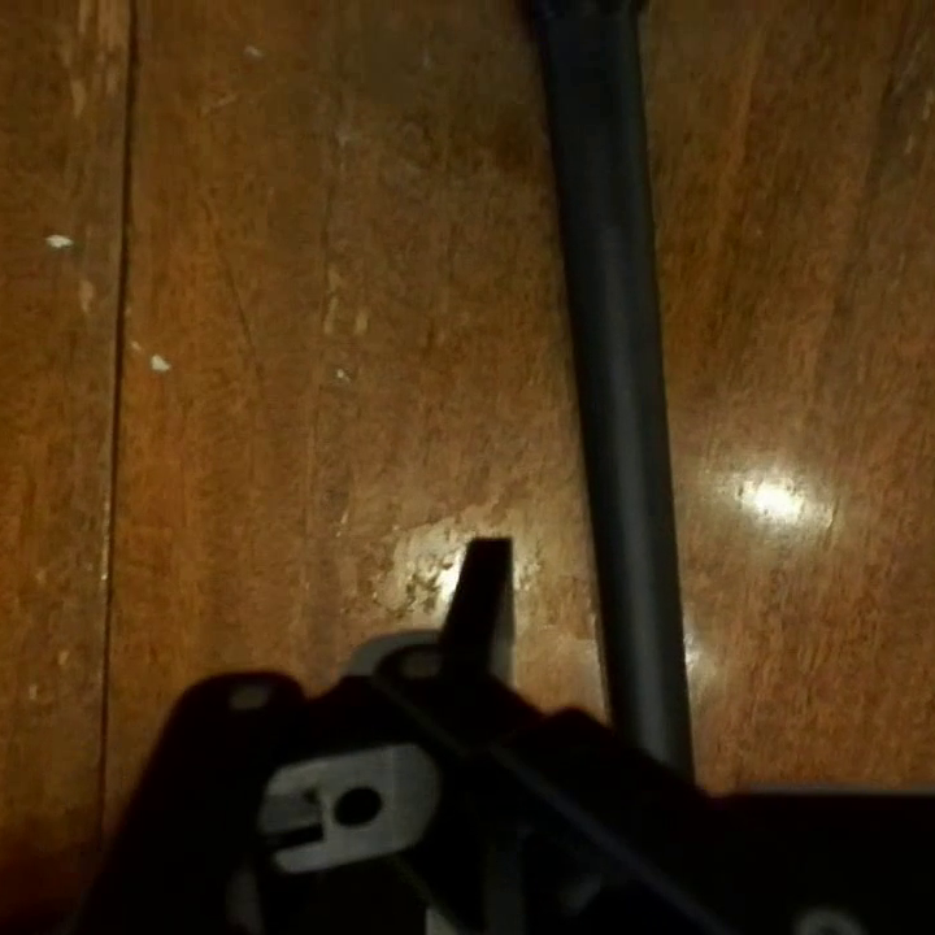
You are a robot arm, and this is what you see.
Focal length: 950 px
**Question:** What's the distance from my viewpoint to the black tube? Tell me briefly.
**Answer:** It's roughly 23.5 cm from the lens.

